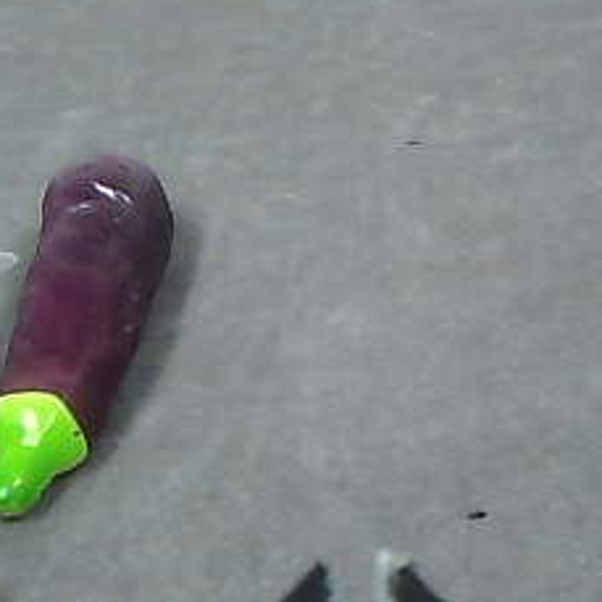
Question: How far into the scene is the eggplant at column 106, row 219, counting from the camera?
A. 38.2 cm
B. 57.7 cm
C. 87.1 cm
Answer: A.

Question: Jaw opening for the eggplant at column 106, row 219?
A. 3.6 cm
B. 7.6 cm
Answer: A.

